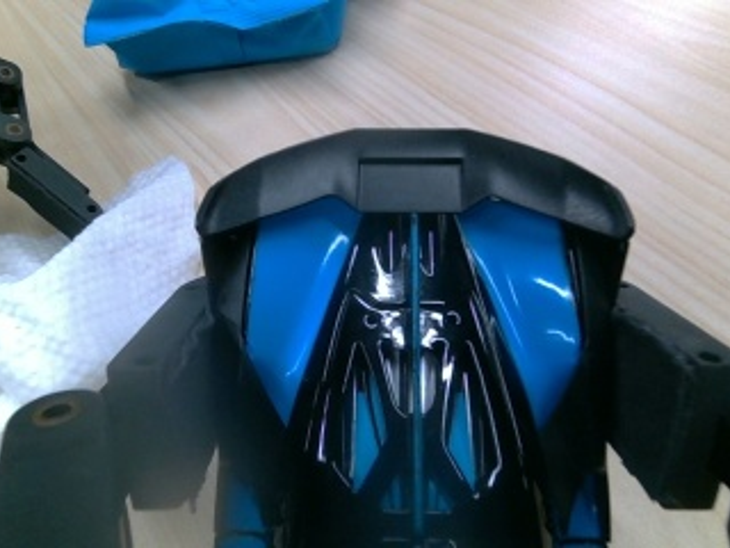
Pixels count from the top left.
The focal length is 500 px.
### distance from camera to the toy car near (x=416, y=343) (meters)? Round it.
That's 0.08 meters.

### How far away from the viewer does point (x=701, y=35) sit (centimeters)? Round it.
It's about 22 centimeters away.

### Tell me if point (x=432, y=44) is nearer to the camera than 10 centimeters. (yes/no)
No.

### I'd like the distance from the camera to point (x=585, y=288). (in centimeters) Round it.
The camera is 8 centimeters from point (x=585, y=288).

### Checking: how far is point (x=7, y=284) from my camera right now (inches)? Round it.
About 5 inches.

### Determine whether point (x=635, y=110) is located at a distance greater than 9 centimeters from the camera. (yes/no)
Yes.

